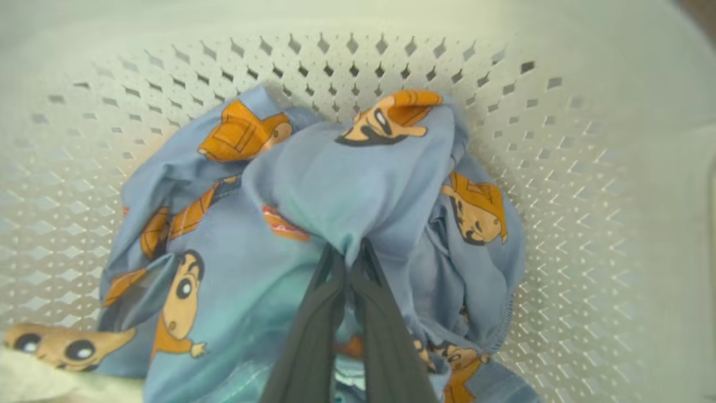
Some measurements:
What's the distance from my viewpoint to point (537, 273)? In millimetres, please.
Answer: 150 mm.
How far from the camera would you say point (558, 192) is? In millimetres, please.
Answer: 128 mm.
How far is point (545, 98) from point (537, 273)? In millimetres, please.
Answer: 94 mm.
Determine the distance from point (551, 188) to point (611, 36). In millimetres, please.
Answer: 69 mm.
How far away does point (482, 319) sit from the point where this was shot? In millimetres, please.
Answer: 140 mm.
